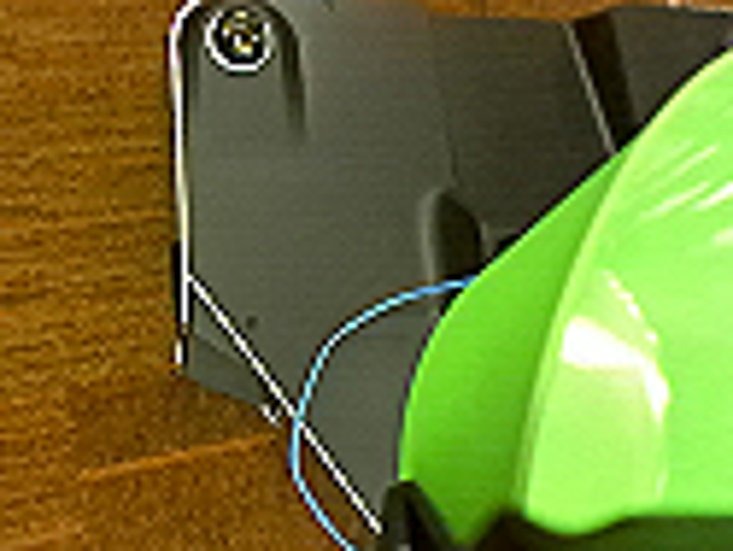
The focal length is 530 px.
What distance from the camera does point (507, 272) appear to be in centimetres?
13.5

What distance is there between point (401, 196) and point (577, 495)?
0.991 ft

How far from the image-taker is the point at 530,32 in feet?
1.843

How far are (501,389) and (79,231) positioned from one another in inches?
26.99

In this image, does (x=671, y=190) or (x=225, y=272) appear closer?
(x=671, y=190)

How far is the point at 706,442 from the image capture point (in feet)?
0.598

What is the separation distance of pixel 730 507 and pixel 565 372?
6.8 cm

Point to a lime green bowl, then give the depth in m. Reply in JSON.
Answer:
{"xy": [630, 331], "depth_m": 0.181}

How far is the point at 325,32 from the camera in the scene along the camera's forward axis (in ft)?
1.494

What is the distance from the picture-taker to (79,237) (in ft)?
2.197

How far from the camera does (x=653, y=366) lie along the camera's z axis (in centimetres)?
18.2

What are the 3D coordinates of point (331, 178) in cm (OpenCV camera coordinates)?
(-2.9, -7.8, 42.9)

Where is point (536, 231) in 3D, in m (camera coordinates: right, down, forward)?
(0.043, -0.011, 0.140)

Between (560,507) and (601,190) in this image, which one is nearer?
(601,190)

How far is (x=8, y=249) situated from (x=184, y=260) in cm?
38.1

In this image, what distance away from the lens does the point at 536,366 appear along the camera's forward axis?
103mm

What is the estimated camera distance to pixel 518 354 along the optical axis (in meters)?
0.110

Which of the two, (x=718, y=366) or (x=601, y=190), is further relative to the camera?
(x=718, y=366)
